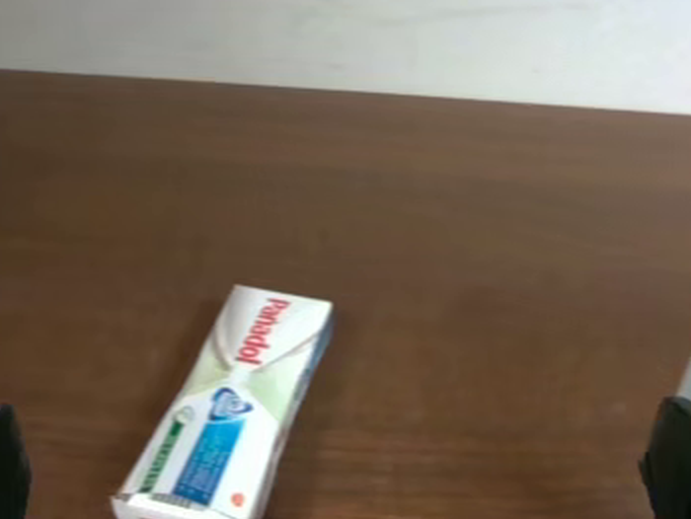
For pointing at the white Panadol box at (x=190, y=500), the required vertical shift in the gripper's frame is down.
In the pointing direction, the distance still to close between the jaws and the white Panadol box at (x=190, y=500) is 8.4 centimeters.
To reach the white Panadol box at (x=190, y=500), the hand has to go left.
